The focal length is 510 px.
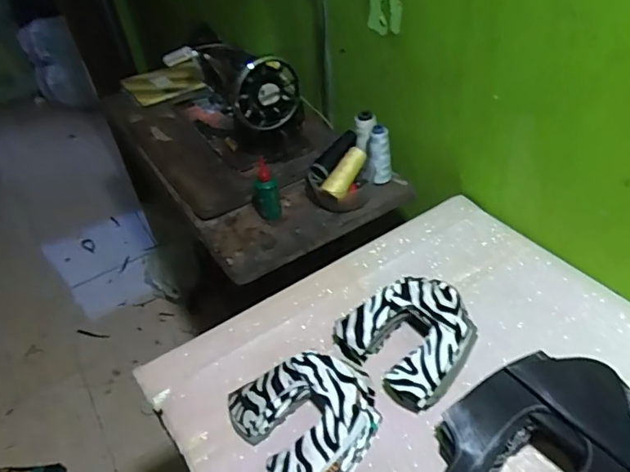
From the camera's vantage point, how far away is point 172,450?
55.56 inches

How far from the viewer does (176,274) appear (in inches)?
71.59

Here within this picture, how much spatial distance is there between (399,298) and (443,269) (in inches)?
5.62

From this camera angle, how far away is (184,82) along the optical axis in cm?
134.8

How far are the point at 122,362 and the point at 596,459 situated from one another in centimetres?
147.3

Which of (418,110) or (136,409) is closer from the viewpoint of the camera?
(418,110)

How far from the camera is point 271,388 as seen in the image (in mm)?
637

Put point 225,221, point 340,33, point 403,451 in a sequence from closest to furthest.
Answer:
point 403,451 < point 225,221 < point 340,33

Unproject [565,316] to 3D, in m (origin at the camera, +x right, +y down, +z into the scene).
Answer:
(0.346, 0.111, 0.700)

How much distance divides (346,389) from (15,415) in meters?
1.340

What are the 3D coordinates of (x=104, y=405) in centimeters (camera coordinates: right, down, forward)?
(-62.6, 50.4, 154.2)

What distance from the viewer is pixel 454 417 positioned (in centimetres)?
56.0

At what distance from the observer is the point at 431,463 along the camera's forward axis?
58.0 centimetres

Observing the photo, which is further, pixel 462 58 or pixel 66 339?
pixel 66 339

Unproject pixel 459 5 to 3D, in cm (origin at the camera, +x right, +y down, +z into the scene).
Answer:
(20.6, -32.9, 72.5)

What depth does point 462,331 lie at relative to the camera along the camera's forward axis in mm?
638

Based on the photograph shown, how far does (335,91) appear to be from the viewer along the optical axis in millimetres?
1168

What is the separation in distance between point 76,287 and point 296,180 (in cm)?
137.6

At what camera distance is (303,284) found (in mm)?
797

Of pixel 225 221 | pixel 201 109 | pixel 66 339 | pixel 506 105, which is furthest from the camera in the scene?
pixel 66 339

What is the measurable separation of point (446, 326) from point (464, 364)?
0.206 feet

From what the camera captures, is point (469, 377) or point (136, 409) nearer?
point (469, 377)

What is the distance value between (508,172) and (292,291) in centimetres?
40.0
